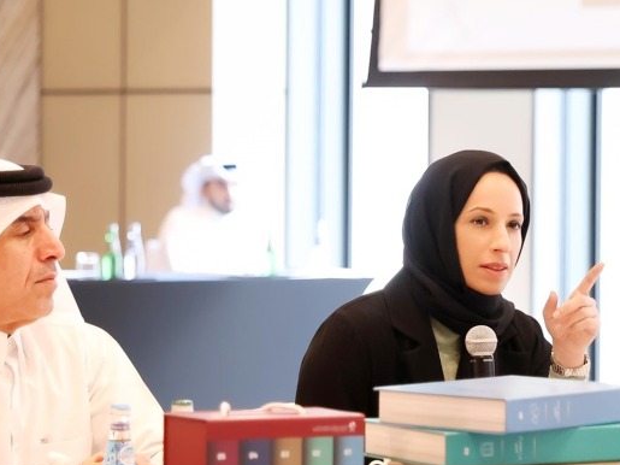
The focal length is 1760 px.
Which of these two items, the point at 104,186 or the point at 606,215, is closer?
the point at 606,215

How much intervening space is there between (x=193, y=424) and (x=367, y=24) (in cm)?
771

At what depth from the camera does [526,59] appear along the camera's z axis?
25.6 feet

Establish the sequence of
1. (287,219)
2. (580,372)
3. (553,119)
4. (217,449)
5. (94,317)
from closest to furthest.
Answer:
(217,449) → (580,372) → (94,317) → (553,119) → (287,219)

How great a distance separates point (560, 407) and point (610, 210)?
599cm

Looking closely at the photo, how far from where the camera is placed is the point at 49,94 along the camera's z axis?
10064 millimetres

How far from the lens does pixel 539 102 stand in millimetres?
8198

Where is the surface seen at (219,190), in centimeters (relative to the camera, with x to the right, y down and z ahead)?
(-44, -20, 874)

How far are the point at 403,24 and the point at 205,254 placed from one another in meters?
1.52

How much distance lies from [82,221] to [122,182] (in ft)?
1.10

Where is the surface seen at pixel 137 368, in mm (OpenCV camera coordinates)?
(-670, 529, 6920)

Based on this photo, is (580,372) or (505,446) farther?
(580,372)

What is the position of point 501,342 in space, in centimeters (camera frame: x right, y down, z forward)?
(44, 25, 406)

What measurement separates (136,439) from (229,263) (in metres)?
5.12

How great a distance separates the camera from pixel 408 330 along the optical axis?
389 centimetres

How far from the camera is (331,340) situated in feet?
12.7

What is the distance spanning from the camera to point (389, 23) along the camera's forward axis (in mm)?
8293

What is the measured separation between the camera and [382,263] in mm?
9674

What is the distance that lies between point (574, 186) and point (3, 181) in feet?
16.9

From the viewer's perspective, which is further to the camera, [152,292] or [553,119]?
[553,119]

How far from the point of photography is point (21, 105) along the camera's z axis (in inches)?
394

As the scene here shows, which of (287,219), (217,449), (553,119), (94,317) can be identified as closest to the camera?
(217,449)

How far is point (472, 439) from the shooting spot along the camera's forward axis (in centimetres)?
239
